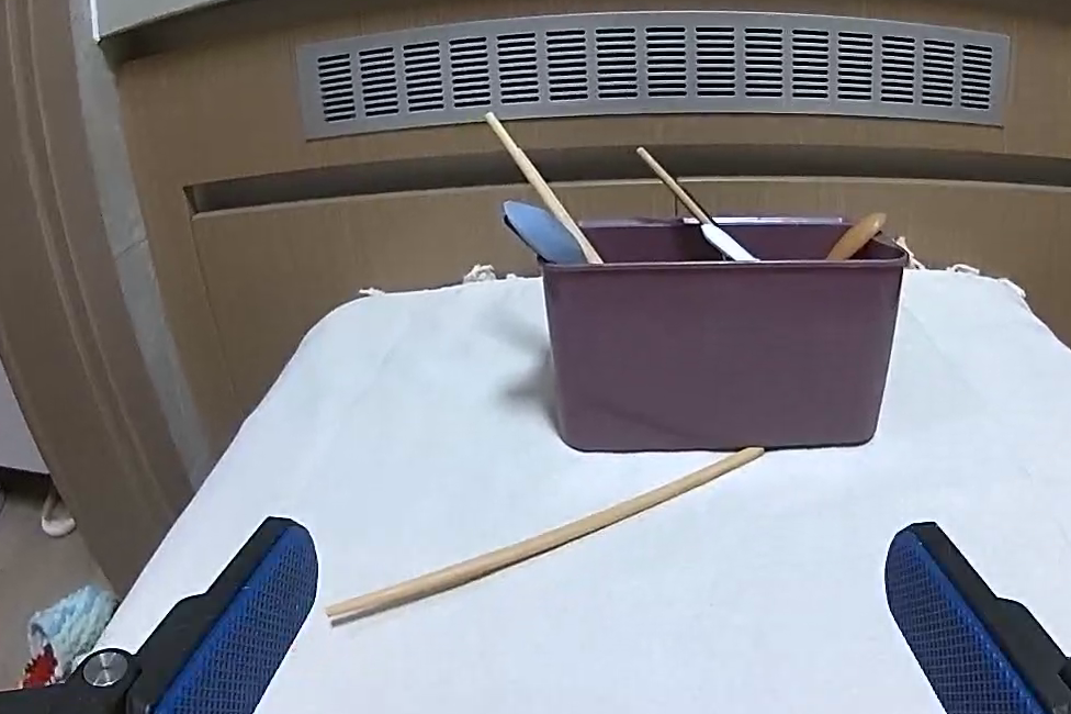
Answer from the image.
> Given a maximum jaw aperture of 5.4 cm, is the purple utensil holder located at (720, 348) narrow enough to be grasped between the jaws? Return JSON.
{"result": false}
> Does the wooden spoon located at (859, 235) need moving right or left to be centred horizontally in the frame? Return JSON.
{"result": "left"}
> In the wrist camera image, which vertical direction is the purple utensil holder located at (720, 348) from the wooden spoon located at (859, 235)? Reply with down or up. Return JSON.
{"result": "down"}
